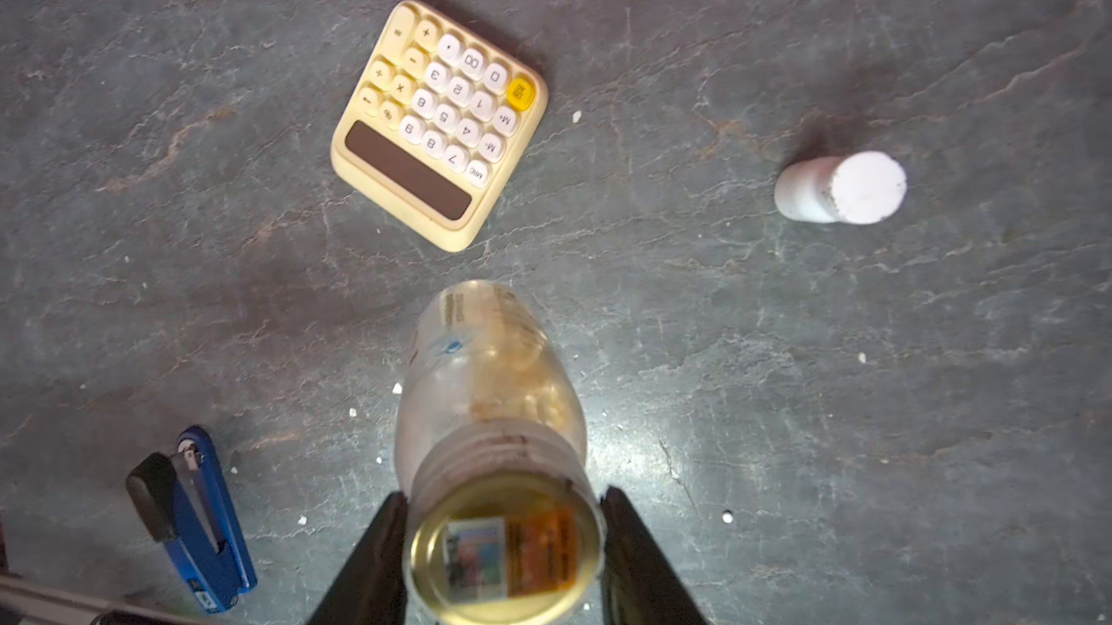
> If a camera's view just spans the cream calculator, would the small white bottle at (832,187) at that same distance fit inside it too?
yes
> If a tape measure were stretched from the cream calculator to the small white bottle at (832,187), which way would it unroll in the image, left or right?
right
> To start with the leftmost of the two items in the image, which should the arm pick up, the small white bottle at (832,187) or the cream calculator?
the cream calculator
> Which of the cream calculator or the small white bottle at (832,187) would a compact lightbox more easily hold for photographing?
the small white bottle
